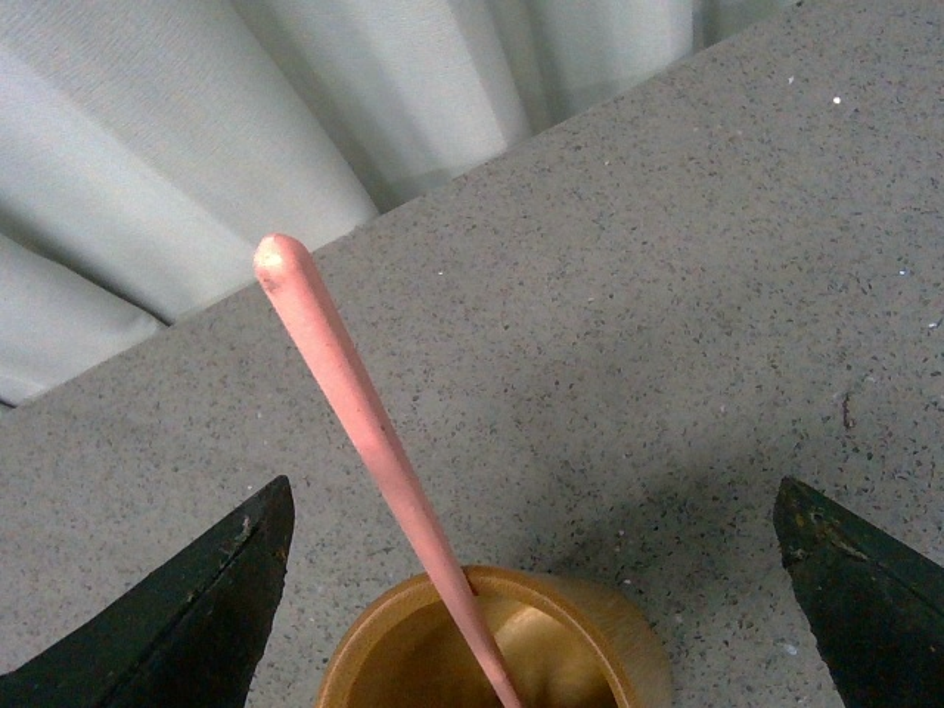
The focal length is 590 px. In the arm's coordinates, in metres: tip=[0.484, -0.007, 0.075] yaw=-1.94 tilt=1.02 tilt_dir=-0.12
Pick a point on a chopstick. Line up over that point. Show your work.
Chopstick: pixel (370, 428)
Spot straight below the gripper: (638, 583)
Offset right in the image ~ -0.023 m
Offset up in the image ~ 0.010 m
Image right, in the arm's axes = (cos(yaw), sin(yaw)) = (cos(-1.94), sin(-1.94)) = (-0.361, -0.933)
Image up, in the arm's axes = (-sin(yaw), cos(yaw)) = (0.933, -0.361)
Move = offset right * image right + offset up * image up = -0.023 * (-0.361, -0.933) + 0.010 * (0.933, -0.361) = (0.018, 0.018) m
Target = tip + move = (0.484, -0.007) + (0.018, 0.018) = (0.502, 0.011) m
Length of the move = sqrt(0.018**2 + 0.018**2) = 0.025 m
Lined up before moving (within 0.02 m)? 0.025 >= 0.02, so no
